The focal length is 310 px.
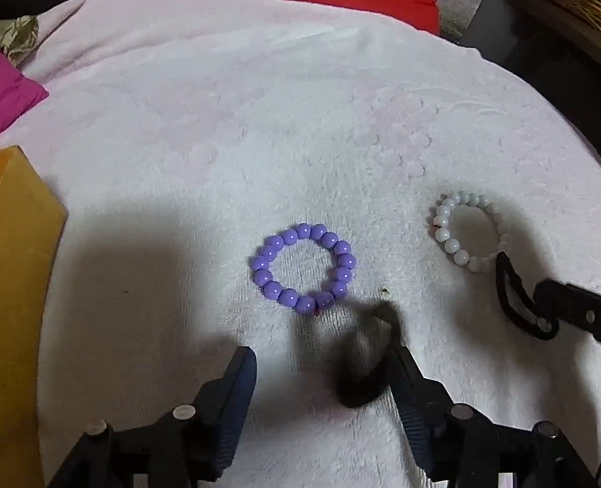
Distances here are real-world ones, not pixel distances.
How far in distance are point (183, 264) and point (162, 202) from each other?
0.046 m

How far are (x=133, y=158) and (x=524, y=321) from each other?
28.2 cm

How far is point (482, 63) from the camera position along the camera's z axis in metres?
0.458

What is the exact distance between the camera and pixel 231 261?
156 mm

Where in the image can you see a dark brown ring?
(365, 357)

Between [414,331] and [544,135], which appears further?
[544,135]

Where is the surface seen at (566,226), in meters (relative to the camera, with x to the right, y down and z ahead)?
(0.258, -0.026, 0.217)

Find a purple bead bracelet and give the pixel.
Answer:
(302, 268)

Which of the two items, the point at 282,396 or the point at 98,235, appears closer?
the point at 282,396

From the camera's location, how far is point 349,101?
0.820ft

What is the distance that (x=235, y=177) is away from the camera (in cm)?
18.7

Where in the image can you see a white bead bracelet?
(468, 231)

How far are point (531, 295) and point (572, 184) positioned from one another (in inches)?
9.66

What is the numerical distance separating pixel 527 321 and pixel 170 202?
23.5 cm

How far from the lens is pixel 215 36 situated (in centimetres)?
33.1

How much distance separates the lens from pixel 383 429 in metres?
0.118

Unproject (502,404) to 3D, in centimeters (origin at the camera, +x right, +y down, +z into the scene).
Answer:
(11.1, 8.6, 12.5)

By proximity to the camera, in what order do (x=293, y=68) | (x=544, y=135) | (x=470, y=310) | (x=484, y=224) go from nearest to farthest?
(x=470, y=310), (x=484, y=224), (x=293, y=68), (x=544, y=135)

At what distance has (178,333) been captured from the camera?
132 millimetres

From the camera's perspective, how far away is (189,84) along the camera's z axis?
245mm
